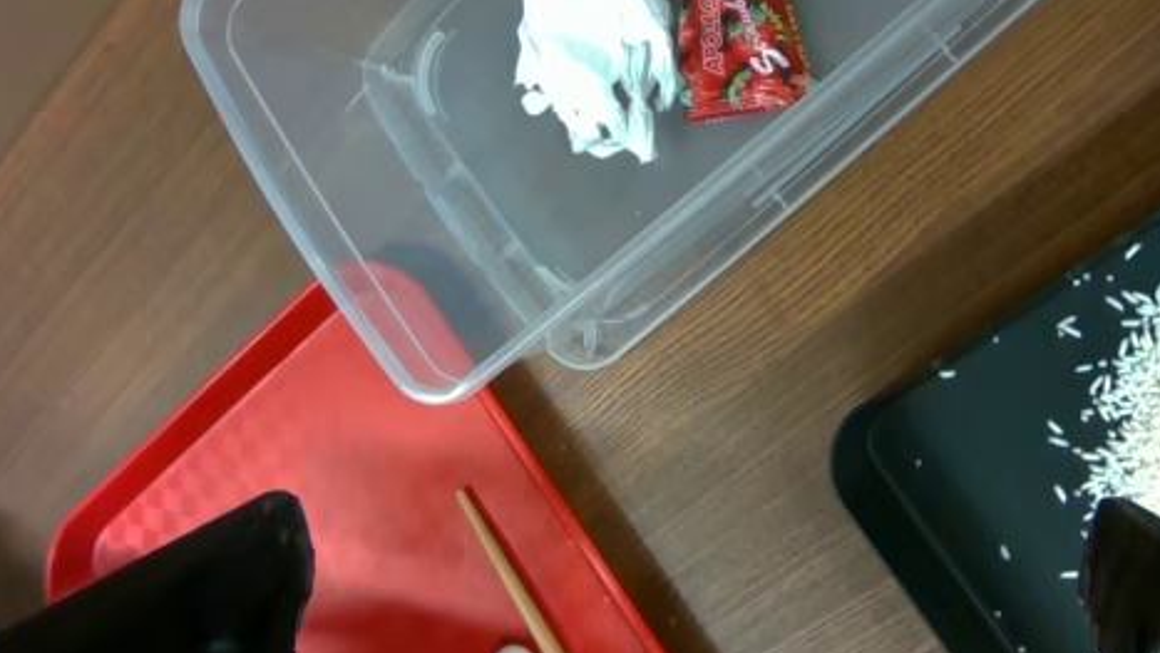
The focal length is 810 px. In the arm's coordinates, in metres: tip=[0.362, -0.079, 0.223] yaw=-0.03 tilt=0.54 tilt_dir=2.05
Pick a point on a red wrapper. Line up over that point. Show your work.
Red wrapper: at (743, 58)
Spot straight below the gripper: (863, 346)
Offset right in the picture ≈ -0.043 m
Offset up in the picture ≈ 0.112 m
Picture right, in the arm's axes = (cos(yaw), sin(yaw)) = (cos(-0.03), sin(-0.03)) = (1.000, -0.030)
Picture up, in the arm's axes = (-sin(yaw), cos(yaw)) = (0.030, 1.000)
Move = offset right × picture right + offset up × picture up = -0.043 × (1.000, -0.030) + 0.112 × (0.030, 1.000) = (-0.040, 0.113) m
Target = tip + move = (0.362, -0.079) + (-0.040, 0.113) = (0.322, 0.034) m
Distance to move = √((-0.040)² + 0.113²) = 0.120 m
Lined up before moving (within 0.02 m)? 0.120 ≥ 0.02, so no
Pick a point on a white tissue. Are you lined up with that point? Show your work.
White tissue: at (594, 13)
Spot straight below the gripper: (863, 346)
Offset right in the picture ≈ -0.101 m
Offset up in the picture ≈ 0.131 m
Picture right, in the arm's axes = (cos(yaw), sin(yaw)) = (cos(-0.03), sin(-0.03)) = (1.000, -0.030)
Picture up, in the arm's axes = (-sin(yaw), cos(yaw)) = (0.030, 1.000)
Move = offset right × picture right + offset up × picture up = -0.101 × (1.000, -0.030) + 0.131 × (0.030, 1.000) = (-0.097, 0.134) m
Target = tip + move = (0.362, -0.079) + (-0.097, 0.134) = (0.265, 0.055) m
Distance to move = √((-0.097)² + 0.134²) = 0.165 m
Lined up (within 0.02 m)? 0.165 ≥ 0.02, so no
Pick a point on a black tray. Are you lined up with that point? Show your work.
Black tray: at (947, 468)
Spot straight below the gripper: (863, 346)
Offset right in the picture ≈ 0.032 m
Offset up in the picture ≈ -0.045 m
Picture right, in the arm's axes = (cos(yaw), sin(yaw)) = (cos(-0.03), sin(-0.03)) = (1.000, -0.030)
Picture up, in the arm's axes = (-sin(yaw), cos(yaw)) = (0.030, 1.000)
Move = offset right × picture right + offset up × picture up = 0.032 × (1.000, -0.030) + (-0.045) × (0.030, 1.000) = (0.031, -0.046) m
Target = tip + move = (0.362, -0.079) + (0.031, -0.046) = (0.393, -0.125) m
Distance to move = √(0.031² + (-0.046)²) = 0.055 m
Lined up (within 0.02 m)? 0.055 ≥ 0.02, so no
